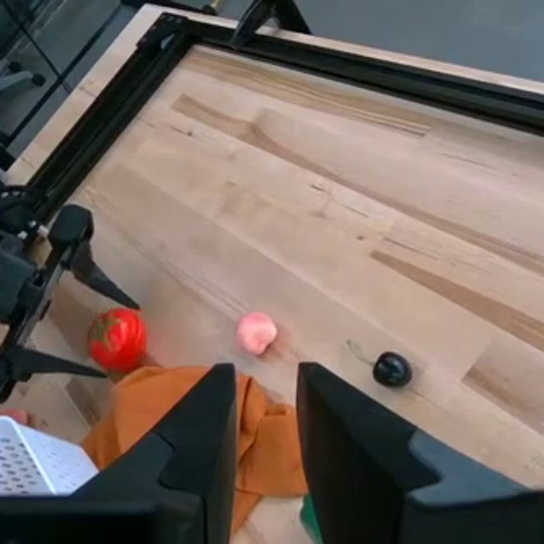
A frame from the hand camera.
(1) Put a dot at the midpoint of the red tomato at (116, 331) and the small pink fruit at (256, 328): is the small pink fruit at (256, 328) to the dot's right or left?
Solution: Right
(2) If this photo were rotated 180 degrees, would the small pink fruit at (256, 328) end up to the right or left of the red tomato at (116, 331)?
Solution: Left
